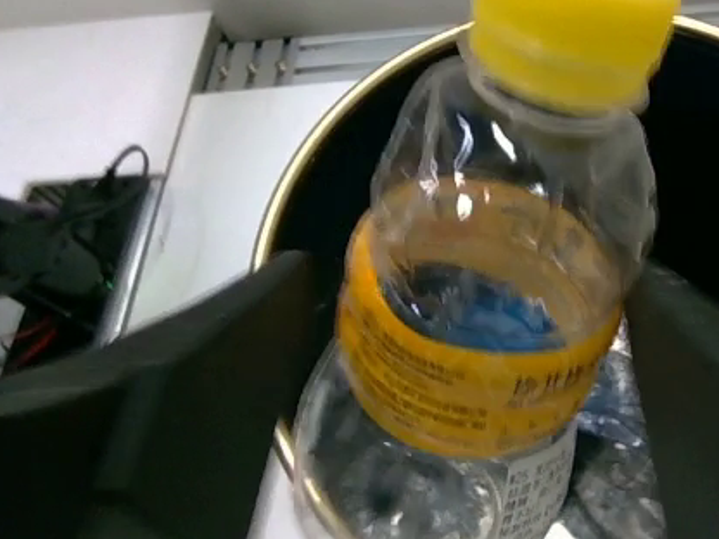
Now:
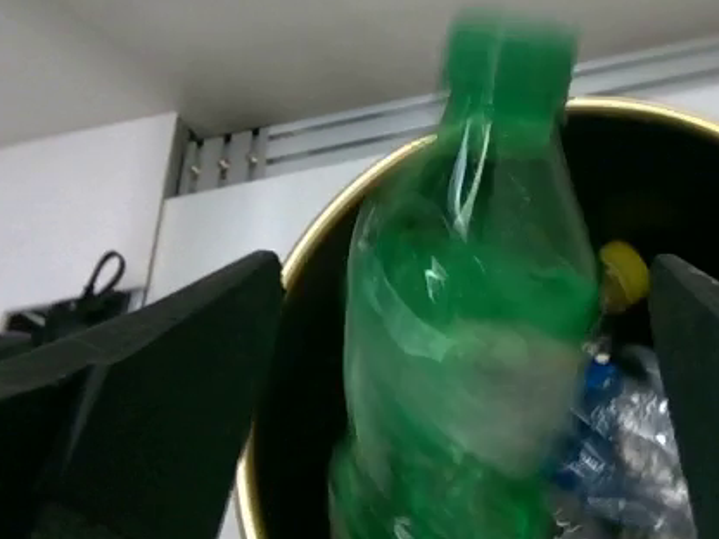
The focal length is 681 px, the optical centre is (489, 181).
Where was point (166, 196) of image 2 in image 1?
[193, 91]
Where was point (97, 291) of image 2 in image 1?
[118, 174]
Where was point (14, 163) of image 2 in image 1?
[47, 43]
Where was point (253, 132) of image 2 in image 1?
[284, 40]
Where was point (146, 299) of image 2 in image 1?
[163, 188]
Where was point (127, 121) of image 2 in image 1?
[161, 15]
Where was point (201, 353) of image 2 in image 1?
on the gripper
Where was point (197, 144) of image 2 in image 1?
[228, 46]
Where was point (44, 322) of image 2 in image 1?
[63, 197]
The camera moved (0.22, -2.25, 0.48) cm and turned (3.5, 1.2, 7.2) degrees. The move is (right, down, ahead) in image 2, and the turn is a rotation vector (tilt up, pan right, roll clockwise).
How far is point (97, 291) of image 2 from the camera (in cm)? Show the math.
In image 1: (118, 174)
Lens distortion: small
Corrected for the turn = (118, 174) rotated by (-3.5, -1.2, -7.2) degrees = (103, 264)
Disparity in y = 264 - 291 = -27 px
Pixels from centre = 264 - 181 = 83 px
Depth = (focal length * move down - pixels from centre * move ahead) / disparity = (681 * (-2.25) - 83 * 0.48) / (-27) = (-1532.25 - 39.84) / (-27) = -1572.09 / (-27) = 58.2 cm
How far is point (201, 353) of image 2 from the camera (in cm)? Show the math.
In image 1: it moves with the camera, so can't triangulate
Depth by eye ≈ 11.0 cm
